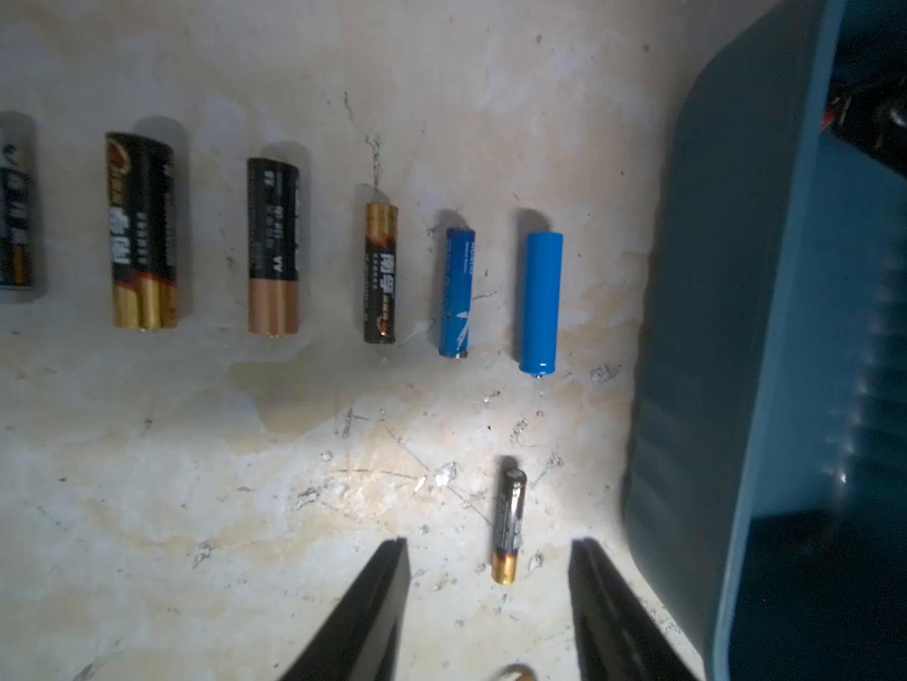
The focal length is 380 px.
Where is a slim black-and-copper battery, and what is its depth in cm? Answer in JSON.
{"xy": [514, 480], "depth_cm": 15.0}
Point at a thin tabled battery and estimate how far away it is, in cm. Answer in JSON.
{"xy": [272, 176], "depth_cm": 10.9}
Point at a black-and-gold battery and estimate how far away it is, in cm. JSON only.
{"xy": [140, 157], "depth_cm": 10.1}
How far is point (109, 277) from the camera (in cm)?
11.3
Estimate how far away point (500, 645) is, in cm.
16.9
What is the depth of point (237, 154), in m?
0.117
